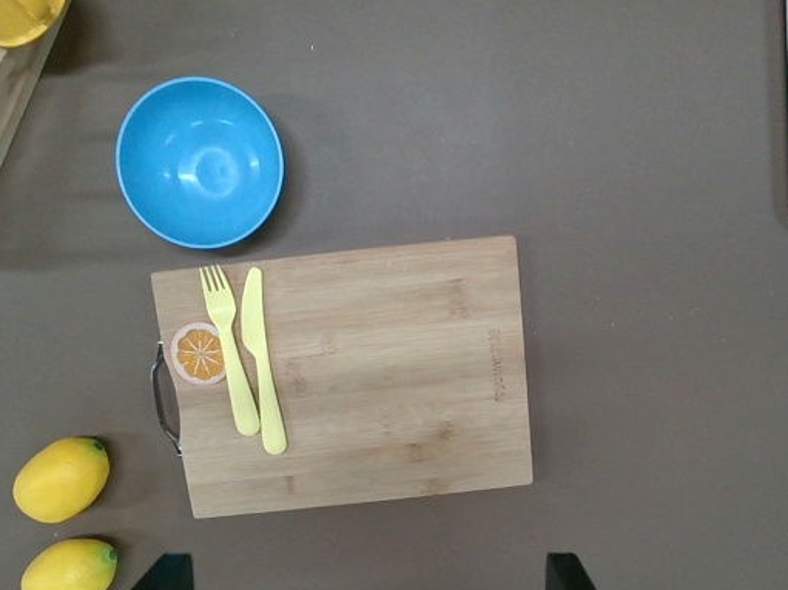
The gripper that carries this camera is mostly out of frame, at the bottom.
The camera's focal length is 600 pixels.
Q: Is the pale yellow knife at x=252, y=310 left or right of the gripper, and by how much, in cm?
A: About 13.1cm to the left, I think.
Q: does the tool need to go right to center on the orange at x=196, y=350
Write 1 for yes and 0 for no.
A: 0
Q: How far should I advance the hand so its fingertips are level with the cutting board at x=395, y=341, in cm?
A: Around 38.8cm forward.
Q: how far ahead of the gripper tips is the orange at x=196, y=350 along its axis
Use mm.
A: Still 379mm.
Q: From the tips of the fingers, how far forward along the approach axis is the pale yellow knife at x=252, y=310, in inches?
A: 14.9in ahead.
